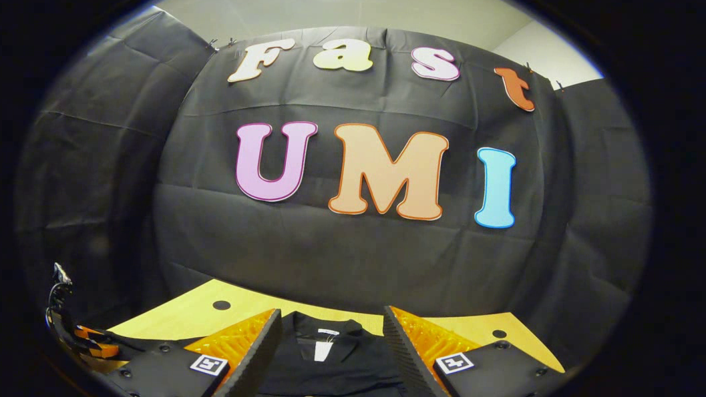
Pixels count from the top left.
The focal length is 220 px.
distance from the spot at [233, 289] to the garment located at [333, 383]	52.3cm
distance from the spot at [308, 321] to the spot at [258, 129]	74.2cm
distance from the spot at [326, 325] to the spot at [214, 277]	53.0cm
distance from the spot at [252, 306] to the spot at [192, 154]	75.0cm
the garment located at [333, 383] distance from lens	25.0cm
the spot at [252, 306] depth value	52.3cm
